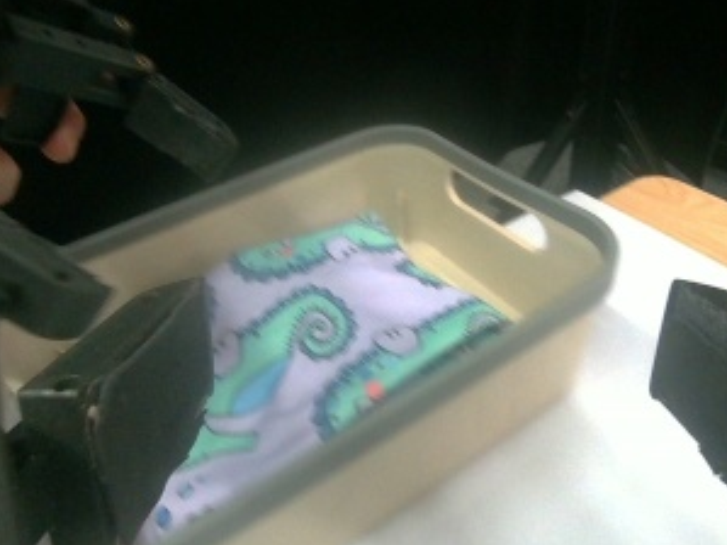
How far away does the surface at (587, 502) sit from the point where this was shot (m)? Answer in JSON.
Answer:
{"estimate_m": 0.232}
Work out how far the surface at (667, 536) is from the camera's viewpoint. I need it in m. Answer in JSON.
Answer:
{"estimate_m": 0.216}
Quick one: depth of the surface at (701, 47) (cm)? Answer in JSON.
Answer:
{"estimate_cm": 106.6}
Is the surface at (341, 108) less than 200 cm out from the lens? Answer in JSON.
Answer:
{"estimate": true}
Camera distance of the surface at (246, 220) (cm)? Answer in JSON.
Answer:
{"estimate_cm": 33.0}
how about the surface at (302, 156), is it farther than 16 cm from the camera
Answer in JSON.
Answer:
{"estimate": true}
